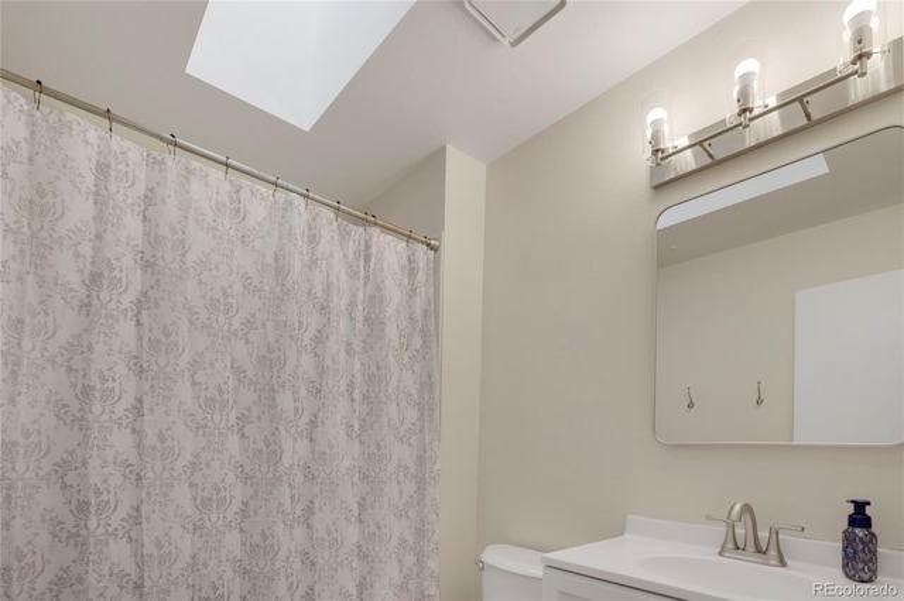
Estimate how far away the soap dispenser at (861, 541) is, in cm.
126.7
